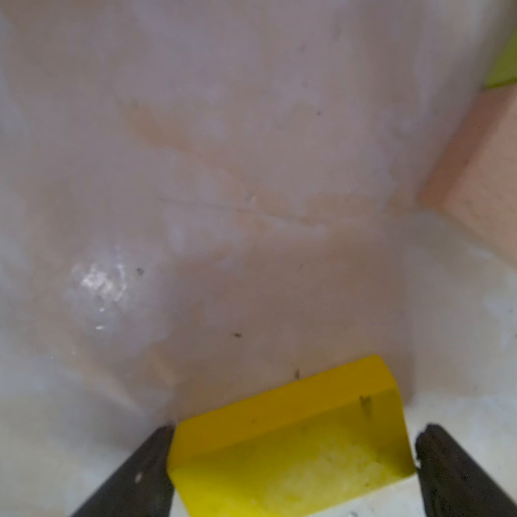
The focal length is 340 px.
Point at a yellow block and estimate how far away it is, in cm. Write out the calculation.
Pixel: (306, 446)
Endpoints: (178, 492), (402, 413)
Size in pixels = sqrt((402 - 178)^2 + (492 - 413)^2) = 238 px
Real size ≈ 6.0 cm
Distance = focal length * real size / size in pixels = 340 * 6.0 / 238 = 8.6 cm
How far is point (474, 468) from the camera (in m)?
0.078
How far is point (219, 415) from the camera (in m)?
0.093
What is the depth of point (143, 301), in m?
0.086
